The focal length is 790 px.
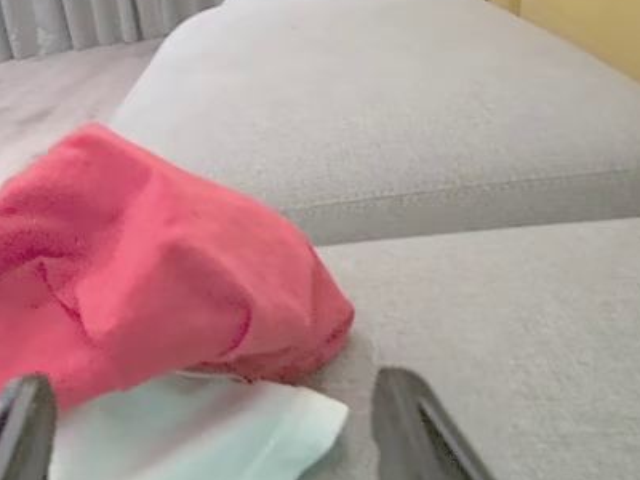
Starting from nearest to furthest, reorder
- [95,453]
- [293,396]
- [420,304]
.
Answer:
[95,453] < [293,396] < [420,304]

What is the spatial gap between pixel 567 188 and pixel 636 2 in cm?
40.9

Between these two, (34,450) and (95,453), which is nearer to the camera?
(34,450)

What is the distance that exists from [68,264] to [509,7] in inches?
60.30

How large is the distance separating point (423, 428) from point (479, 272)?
11.22 inches

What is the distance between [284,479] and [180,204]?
0.291 ft

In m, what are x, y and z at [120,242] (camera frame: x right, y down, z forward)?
(-0.053, 0.000, 0.207)

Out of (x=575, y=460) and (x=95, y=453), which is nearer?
(x=95, y=453)

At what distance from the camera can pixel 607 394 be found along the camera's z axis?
27.2cm

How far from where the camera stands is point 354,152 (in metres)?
0.64

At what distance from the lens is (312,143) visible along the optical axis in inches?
25.84

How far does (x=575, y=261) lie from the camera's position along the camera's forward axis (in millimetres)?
379

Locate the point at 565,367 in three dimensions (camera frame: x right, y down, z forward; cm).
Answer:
(8.5, 4.5, 28.8)

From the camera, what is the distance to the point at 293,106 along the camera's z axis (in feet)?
2.40

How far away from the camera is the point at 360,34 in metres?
0.98

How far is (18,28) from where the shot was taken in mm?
3576

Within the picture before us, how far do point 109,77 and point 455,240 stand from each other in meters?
2.67

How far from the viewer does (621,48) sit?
38.17 inches

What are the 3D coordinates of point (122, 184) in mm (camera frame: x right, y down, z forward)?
(-54, -15, 213)

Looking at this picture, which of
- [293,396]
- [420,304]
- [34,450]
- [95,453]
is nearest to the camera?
[34,450]

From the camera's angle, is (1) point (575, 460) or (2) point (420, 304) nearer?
(1) point (575, 460)

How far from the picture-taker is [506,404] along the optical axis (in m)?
0.27

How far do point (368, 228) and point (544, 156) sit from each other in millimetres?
138
